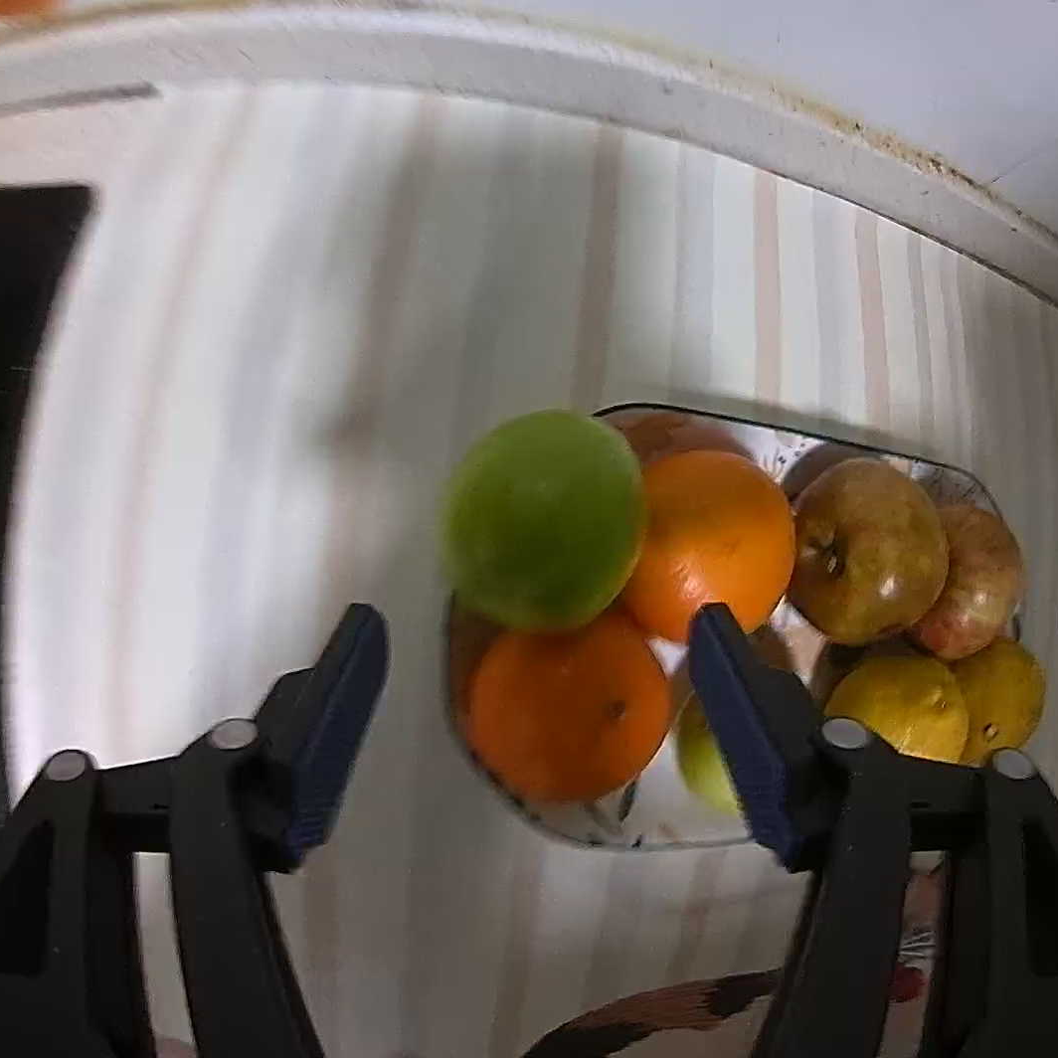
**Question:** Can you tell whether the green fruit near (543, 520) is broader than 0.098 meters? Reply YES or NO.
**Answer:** NO

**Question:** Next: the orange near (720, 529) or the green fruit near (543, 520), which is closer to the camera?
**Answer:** The green fruit.

